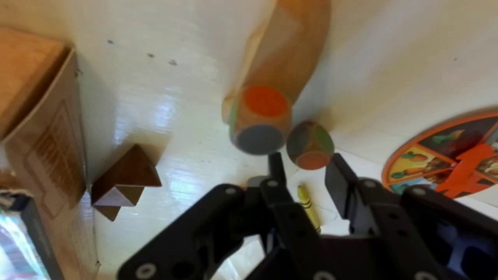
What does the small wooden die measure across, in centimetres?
My estimate is 2.5 cm.

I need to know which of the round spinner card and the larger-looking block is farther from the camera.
Probably the round spinner card.

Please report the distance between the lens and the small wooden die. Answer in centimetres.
About 13.8 cm.

